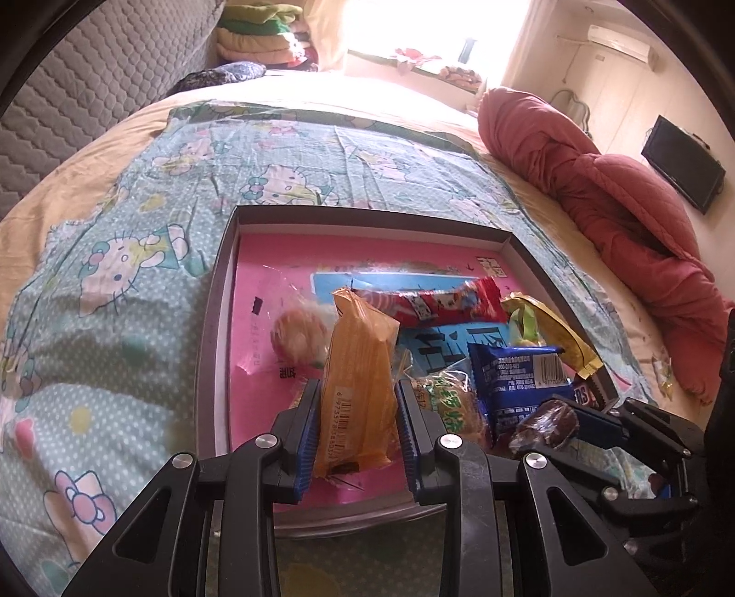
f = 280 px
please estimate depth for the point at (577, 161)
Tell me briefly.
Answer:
Depth: 47.9 cm.
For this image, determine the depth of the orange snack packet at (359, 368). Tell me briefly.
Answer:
It's 10.5 cm away.
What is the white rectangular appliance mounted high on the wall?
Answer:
an air conditioner
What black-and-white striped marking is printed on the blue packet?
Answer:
barcode
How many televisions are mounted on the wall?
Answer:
one
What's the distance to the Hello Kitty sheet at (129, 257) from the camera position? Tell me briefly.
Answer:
17.3 cm, roughly.
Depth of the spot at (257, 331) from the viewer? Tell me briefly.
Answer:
Looks like 17.1 cm.
